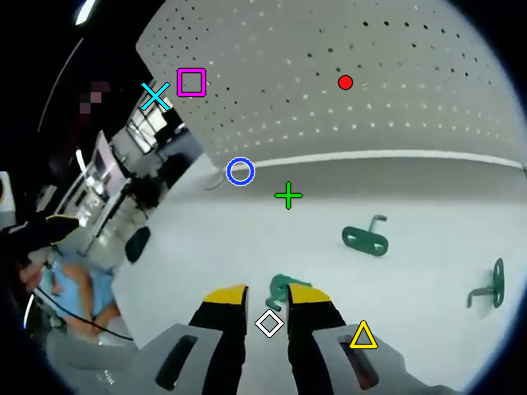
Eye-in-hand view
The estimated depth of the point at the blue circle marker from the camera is 346 millimeters.
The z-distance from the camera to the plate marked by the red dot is 151 millimeters.
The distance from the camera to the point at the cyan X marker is 3522 millimeters.
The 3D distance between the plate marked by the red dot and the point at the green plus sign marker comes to 166 millimeters.
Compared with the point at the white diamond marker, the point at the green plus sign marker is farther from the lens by 105 millimeters.
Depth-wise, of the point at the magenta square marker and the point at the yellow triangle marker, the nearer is the point at the yellow triangle marker.
